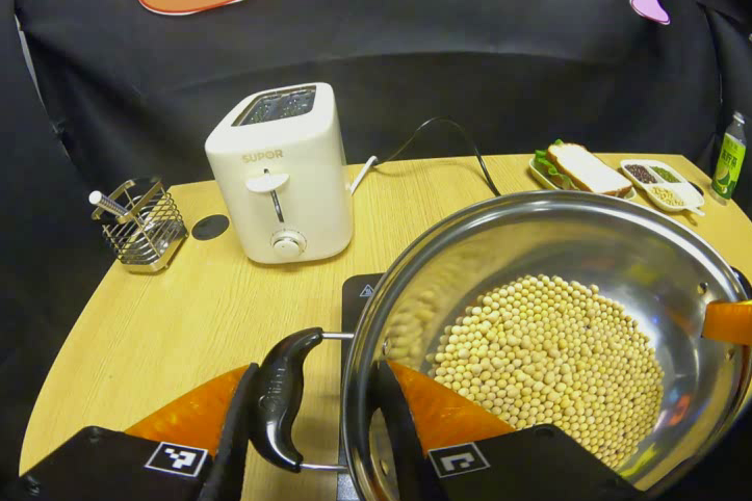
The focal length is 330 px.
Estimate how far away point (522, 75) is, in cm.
45.6
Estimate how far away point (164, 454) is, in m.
0.058
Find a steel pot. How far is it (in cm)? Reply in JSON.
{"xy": [603, 234], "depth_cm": 17.5}
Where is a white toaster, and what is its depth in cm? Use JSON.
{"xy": [285, 172], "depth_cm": 26.8}
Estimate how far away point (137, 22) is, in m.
0.384
